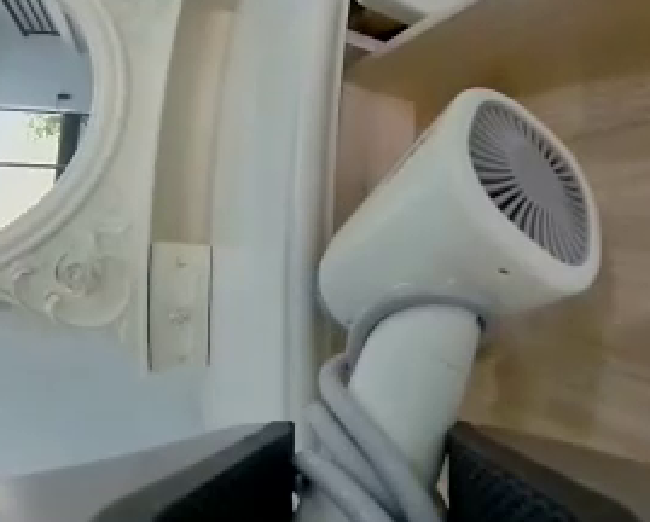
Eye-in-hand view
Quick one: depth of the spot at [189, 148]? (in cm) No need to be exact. Close to 48 cm.
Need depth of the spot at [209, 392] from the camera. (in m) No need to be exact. It's 0.47 m away.
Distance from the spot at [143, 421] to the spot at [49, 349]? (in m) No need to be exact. My estimate is 0.20 m.
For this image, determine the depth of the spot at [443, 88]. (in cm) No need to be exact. Looks like 24 cm.
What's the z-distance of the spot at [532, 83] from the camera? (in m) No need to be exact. It's 0.18 m away.
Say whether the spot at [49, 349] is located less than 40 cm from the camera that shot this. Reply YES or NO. NO.
